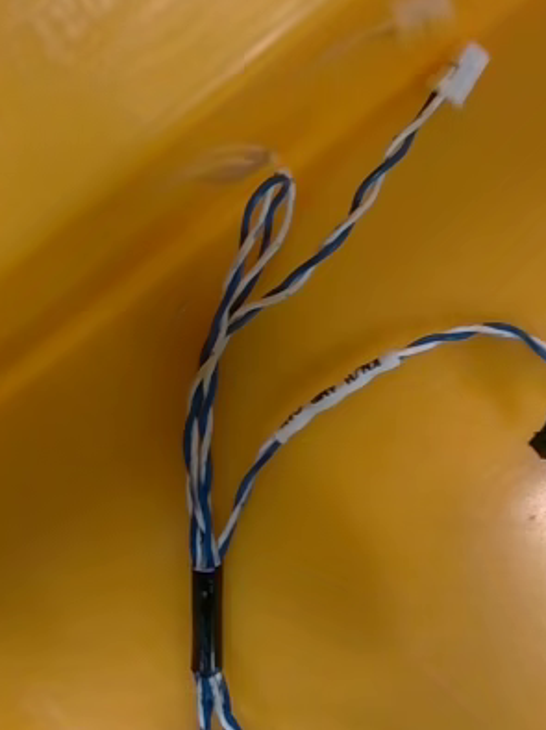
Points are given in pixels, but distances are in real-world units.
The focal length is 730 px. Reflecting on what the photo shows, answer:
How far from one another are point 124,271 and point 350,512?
0.054m

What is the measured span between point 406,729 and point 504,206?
9.5cm

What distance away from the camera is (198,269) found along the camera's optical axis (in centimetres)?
11.5

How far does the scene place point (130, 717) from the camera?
0.130 meters

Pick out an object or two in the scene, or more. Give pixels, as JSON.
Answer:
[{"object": "bin wall", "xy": [165, 115]}]

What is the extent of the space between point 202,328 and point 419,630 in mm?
66

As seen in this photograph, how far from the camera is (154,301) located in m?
0.116

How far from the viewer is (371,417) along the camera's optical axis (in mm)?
120

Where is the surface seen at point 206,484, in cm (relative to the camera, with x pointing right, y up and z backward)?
(-1.1, -2.0, -11.9)

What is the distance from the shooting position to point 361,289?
0.381 feet

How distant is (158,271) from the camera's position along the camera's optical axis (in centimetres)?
11.5

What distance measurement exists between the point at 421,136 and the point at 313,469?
2.16 inches

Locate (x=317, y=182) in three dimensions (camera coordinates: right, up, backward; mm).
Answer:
(7, 27, -111)

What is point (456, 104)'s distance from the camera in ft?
0.352

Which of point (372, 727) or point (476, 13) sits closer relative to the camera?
point (476, 13)

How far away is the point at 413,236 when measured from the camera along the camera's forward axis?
114 mm

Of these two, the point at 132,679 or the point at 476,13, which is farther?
the point at 132,679
